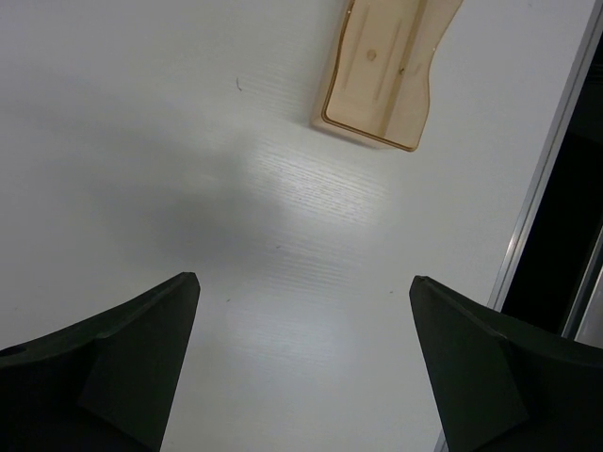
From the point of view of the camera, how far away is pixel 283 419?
1.234 ft

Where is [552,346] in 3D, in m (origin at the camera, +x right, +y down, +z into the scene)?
(0.051, 0.024, 0.076)

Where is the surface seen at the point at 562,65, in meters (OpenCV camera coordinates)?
(0.255, -0.166, 0.368)

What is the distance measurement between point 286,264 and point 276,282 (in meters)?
0.02

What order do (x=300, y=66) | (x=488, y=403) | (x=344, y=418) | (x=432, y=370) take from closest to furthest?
(x=488, y=403) → (x=432, y=370) → (x=300, y=66) → (x=344, y=418)

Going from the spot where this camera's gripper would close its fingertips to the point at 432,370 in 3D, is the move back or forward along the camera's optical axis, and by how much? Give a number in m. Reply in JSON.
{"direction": "back", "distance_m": 0.025}

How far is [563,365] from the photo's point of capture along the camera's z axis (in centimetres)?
6.0

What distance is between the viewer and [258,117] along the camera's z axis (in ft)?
1.05

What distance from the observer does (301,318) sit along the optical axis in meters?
0.36

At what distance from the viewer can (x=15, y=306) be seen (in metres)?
0.31

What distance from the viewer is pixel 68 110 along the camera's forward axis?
0.29 meters

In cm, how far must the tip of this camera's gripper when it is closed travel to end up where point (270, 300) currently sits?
21.1

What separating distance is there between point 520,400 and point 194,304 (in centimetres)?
11.3

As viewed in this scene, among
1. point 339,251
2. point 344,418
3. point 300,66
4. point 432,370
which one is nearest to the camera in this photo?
point 432,370

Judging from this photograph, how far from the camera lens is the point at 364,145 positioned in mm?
343

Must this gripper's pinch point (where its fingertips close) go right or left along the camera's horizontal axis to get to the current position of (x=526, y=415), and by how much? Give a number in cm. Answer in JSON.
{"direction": "right", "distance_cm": 4.5}

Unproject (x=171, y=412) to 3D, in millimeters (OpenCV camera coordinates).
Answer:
(-131, 175, 352)

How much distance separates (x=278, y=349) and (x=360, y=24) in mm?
310

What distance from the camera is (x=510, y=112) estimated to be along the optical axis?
36.6 centimetres

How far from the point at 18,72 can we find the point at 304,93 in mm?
223

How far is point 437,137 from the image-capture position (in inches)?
14.01

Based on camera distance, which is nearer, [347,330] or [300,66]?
[300,66]

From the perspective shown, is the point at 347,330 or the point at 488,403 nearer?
the point at 488,403

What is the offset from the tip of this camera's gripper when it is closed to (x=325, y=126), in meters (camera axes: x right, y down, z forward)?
(0.018, -0.114, 0.180)

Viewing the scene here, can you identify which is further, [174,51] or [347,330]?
[347,330]

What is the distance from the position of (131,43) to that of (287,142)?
5.77 inches

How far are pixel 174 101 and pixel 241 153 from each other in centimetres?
6.9
